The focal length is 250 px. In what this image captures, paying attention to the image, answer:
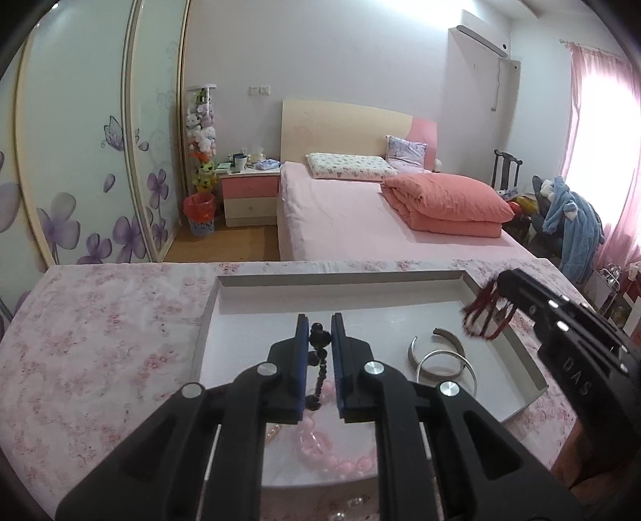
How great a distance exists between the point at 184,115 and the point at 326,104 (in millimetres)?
1186

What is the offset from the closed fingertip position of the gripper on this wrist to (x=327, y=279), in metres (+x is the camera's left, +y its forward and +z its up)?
(-0.009, 0.148, 0.015)

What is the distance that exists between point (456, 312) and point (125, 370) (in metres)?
0.389

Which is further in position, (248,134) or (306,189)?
(248,134)

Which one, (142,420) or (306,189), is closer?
(142,420)

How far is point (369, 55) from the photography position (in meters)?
1.563

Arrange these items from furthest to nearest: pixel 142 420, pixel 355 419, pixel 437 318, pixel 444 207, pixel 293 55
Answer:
pixel 293 55 > pixel 444 207 > pixel 437 318 > pixel 142 420 > pixel 355 419

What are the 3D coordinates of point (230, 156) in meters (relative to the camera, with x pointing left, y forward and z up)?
(0.764, 1.892, 0.909)

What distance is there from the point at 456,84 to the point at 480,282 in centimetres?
261.2

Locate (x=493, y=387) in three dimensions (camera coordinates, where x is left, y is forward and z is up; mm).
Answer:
(-185, 186, -134)

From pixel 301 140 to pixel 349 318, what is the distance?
6.410ft

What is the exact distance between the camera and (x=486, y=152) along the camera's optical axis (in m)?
2.231

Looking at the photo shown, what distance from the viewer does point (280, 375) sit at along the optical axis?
0.234 ft

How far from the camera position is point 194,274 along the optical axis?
305 millimetres

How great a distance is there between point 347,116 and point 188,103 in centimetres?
134.8

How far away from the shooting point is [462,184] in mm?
1164

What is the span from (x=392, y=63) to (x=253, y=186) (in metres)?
1.692

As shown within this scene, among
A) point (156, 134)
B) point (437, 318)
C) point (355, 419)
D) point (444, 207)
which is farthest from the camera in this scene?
point (156, 134)

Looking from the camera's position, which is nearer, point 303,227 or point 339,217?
point 303,227

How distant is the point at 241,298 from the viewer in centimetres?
26.2

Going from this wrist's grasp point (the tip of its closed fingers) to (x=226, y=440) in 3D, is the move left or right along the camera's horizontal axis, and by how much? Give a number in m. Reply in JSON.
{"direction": "left", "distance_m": 0.022}

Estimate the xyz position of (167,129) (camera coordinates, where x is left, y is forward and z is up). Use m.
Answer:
(1.142, 1.389, 0.992)

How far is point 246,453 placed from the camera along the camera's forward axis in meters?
0.041

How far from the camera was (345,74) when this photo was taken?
65.16 inches

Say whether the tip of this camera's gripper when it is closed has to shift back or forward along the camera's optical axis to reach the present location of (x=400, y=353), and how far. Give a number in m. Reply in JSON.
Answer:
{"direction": "forward", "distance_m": 0.098}

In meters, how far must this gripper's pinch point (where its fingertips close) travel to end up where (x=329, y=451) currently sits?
0.105

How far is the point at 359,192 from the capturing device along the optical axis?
5.006 ft
